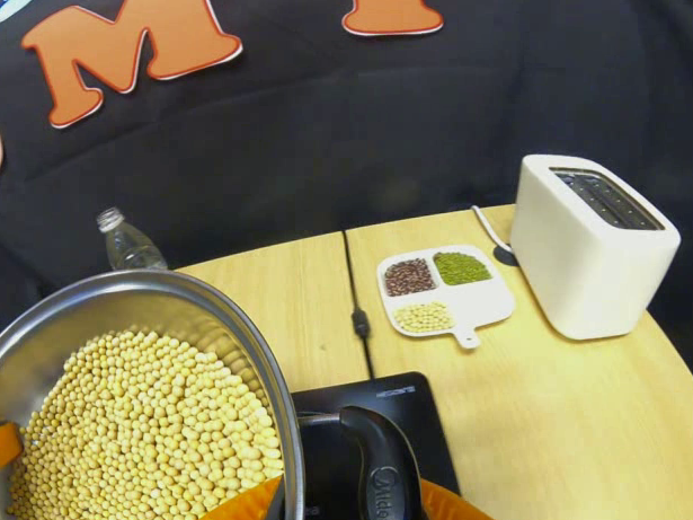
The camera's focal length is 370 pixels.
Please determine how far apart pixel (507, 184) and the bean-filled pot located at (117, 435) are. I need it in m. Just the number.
0.747
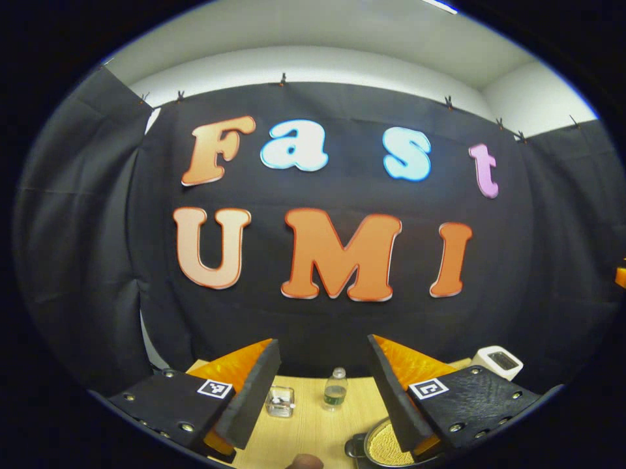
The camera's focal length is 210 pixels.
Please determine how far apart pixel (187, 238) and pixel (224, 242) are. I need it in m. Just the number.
0.150
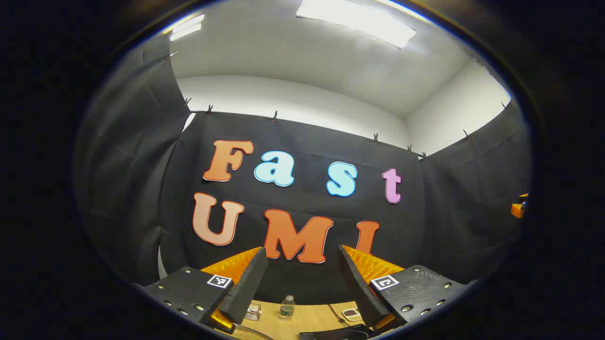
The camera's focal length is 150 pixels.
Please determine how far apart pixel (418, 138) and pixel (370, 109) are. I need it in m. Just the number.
1.036
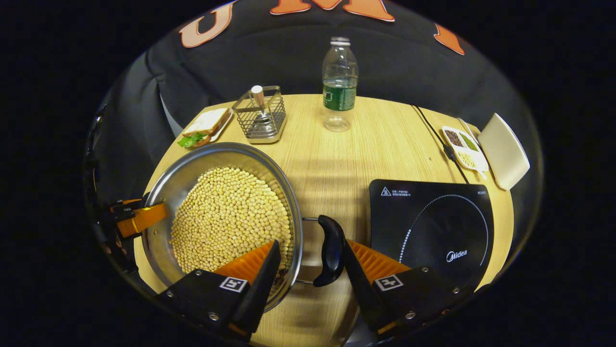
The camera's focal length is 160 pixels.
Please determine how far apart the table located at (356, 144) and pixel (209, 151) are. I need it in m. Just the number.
0.264
